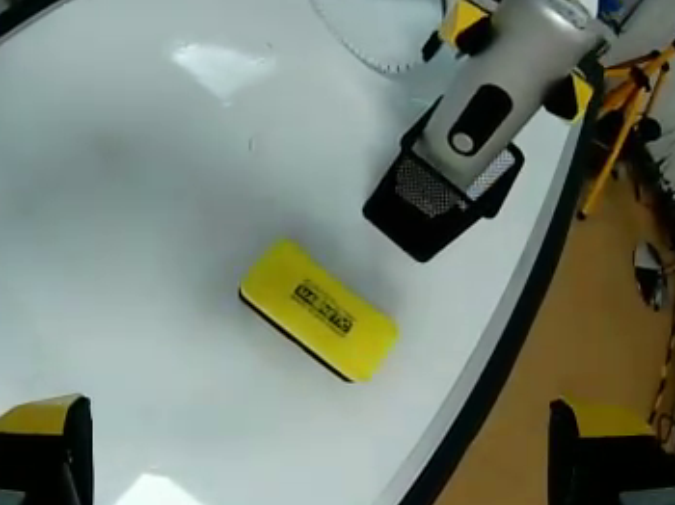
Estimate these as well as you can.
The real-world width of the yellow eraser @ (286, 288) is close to 5.2 centimeters.
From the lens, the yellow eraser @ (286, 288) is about 27.0 centimeters away.
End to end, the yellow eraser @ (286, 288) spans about 10.8 centimeters.
